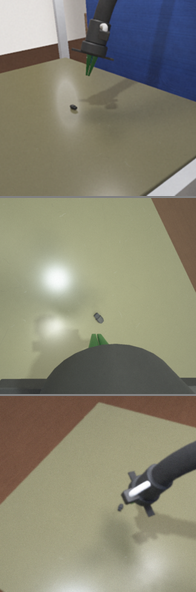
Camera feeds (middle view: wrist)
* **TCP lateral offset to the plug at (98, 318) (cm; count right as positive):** +2
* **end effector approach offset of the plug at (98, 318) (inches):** 4
